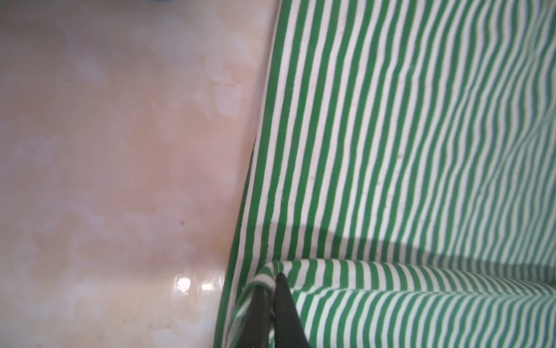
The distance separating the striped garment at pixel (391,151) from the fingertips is 9.7 centimetres.
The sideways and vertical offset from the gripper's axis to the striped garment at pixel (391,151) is 7.2 centimetres right and 4.7 centimetres up.
